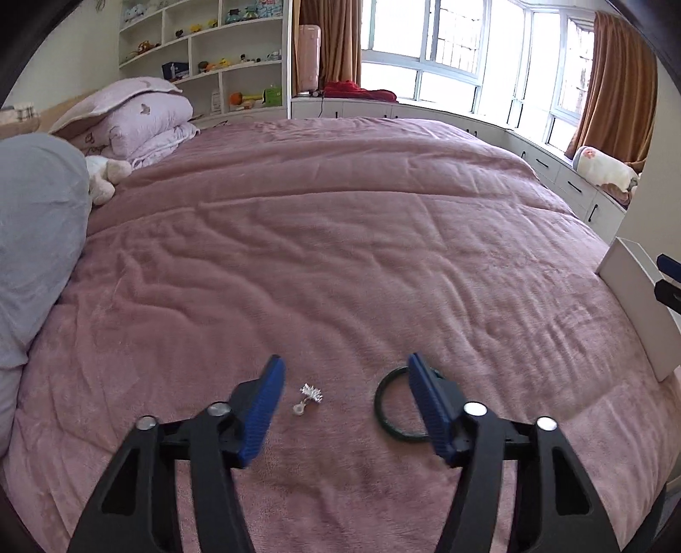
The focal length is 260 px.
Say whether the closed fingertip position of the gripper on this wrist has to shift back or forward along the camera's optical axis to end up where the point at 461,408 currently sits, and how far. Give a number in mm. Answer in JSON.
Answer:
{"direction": "back", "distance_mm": 55}

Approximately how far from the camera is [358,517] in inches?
5.36

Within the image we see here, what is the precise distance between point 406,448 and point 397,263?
23.1cm

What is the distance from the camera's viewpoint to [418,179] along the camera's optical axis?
526 mm

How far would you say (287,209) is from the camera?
436 mm

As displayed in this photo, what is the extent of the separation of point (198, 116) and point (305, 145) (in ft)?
3.834

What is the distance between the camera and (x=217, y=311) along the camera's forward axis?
0.949ft

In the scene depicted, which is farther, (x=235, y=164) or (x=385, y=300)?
(x=235, y=164)

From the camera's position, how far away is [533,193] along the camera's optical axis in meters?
0.572

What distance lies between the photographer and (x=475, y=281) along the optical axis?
1.052 feet

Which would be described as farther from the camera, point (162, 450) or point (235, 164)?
point (235, 164)

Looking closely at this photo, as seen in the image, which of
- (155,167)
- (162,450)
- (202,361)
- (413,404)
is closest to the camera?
(162,450)

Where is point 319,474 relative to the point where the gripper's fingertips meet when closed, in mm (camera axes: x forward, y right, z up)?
(35, -19, -105)

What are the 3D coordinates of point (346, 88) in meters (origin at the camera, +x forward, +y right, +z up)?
(1.476, 0.022, 1.495)

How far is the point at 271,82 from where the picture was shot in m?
1.072

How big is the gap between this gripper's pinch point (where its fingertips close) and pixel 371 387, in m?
0.106

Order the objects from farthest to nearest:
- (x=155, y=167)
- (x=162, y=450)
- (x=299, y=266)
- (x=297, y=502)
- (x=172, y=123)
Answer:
1. (x=172, y=123)
2. (x=155, y=167)
3. (x=299, y=266)
4. (x=297, y=502)
5. (x=162, y=450)

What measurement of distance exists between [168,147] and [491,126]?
2.277 m

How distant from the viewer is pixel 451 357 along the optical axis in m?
0.242

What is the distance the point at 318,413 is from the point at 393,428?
63mm

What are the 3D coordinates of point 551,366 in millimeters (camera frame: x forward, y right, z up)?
(227, 244, -86)

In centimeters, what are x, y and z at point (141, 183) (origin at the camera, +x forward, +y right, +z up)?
(53.1, -57.8, 31.5)

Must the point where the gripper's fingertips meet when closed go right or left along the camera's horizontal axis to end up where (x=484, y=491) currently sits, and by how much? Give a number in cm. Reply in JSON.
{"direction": "right", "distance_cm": 3.3}

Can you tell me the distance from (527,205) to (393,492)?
0.693 metres

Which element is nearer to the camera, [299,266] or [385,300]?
[385,300]

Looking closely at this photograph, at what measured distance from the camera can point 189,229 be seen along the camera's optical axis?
0.409 meters

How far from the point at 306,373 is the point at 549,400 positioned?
0.262 m
